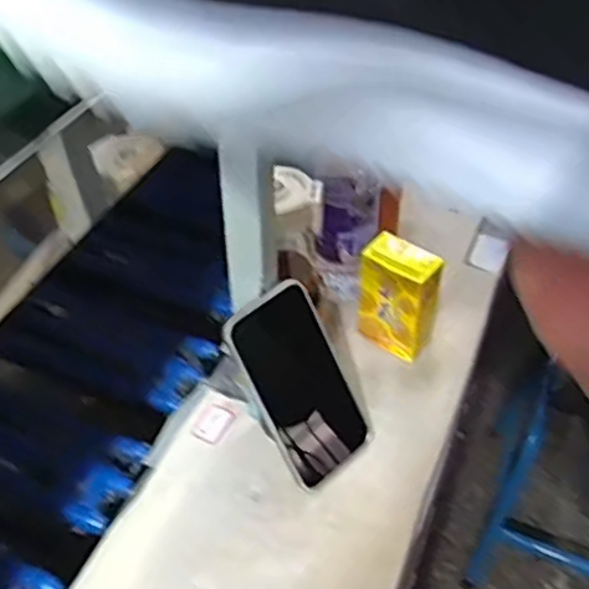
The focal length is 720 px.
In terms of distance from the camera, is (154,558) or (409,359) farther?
(409,359)

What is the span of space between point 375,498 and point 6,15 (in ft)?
1.65

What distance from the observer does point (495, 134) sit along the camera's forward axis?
214mm

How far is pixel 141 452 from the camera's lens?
72.0 centimetres

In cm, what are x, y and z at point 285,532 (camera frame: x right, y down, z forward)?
(-0.7, 18.6, 58.1)

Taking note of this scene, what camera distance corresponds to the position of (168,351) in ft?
2.62

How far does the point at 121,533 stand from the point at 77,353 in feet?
0.85

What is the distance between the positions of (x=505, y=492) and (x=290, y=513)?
0.90 metres

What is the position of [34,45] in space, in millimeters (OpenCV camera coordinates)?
(-68, -65, 183)

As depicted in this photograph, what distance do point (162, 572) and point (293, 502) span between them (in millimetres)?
114

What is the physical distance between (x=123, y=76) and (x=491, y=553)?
50.41 inches

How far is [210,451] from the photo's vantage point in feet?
2.06

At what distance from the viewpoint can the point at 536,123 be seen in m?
0.21

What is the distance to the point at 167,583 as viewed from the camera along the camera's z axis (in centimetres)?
55.1

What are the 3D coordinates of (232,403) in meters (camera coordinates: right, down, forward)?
(-0.056, 0.098, 0.664)

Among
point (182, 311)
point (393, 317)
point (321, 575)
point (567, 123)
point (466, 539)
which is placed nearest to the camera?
point (567, 123)

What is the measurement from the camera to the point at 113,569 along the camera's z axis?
562 mm

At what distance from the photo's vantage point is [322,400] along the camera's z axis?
61.4cm

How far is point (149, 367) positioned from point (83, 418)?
0.09 m

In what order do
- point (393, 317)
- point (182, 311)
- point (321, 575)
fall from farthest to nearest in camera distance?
point (182, 311) > point (393, 317) > point (321, 575)

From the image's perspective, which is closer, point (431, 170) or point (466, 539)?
point (431, 170)

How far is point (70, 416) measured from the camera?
2.594 ft
